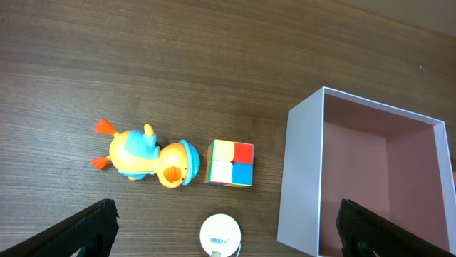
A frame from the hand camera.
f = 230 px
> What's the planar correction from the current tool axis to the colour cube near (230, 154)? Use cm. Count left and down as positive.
(-0.3, +7.6)
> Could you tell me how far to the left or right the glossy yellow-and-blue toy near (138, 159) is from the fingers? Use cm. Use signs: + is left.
+9.8
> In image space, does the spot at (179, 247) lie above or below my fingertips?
below
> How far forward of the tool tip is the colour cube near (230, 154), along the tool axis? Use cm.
16.3
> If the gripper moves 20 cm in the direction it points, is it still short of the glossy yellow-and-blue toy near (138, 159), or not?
no
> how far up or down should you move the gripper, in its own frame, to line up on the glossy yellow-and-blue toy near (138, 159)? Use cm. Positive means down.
+6.9
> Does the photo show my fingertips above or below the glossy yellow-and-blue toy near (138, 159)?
below
